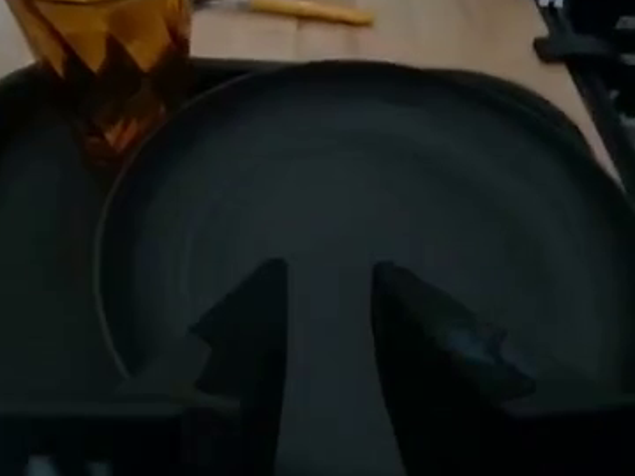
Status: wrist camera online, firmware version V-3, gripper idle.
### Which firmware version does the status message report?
V-3

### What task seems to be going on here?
The gripper seems to be reaching toward the dark dishes on the table, perhaps to pick something up or put it down.

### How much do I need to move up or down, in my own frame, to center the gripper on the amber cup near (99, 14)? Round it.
0.05 metres up

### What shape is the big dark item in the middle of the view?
Round, with a raised rim

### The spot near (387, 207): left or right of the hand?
right

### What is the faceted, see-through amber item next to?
A large dark plate or tray

